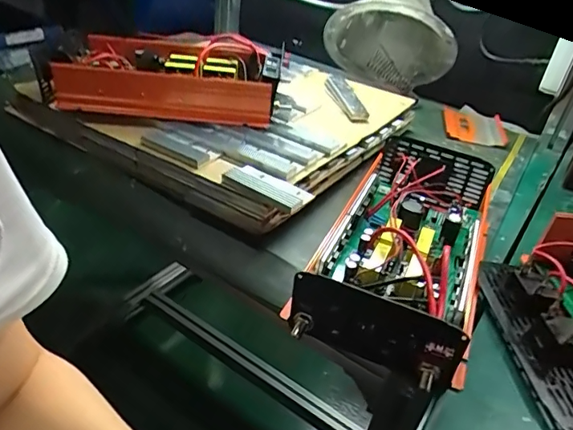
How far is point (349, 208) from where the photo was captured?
491 mm

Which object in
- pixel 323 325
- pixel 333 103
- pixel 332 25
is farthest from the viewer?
pixel 332 25

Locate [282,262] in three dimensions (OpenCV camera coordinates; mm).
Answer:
(-3, 46, 469)

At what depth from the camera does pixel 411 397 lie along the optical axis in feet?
1.398

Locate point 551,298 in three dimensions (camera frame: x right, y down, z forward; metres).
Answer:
(0.230, 0.073, 0.420)

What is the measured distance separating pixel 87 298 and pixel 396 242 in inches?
49.37

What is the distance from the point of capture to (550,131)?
2.413ft

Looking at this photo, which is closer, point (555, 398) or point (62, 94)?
point (555, 398)

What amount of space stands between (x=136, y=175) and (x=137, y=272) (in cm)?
94.4

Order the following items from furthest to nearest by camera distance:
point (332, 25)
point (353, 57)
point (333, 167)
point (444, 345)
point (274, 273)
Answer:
point (353, 57) > point (332, 25) > point (333, 167) > point (274, 273) > point (444, 345)

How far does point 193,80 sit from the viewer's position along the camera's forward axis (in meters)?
0.585

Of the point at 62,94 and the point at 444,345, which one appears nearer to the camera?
the point at 444,345

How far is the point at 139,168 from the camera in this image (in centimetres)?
54.6

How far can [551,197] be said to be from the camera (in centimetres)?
63.2

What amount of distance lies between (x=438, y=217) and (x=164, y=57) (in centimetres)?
40.1

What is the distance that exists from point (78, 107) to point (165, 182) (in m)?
0.159

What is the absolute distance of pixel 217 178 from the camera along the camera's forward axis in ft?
1.627

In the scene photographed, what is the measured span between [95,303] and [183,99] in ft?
3.429

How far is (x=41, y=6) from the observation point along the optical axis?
7.283 ft

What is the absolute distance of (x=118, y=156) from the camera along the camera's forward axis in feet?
1.829

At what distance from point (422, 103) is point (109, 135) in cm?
51.5

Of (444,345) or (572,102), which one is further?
(572,102)

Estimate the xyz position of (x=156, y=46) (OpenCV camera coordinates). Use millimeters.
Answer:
(-171, -221, 638)
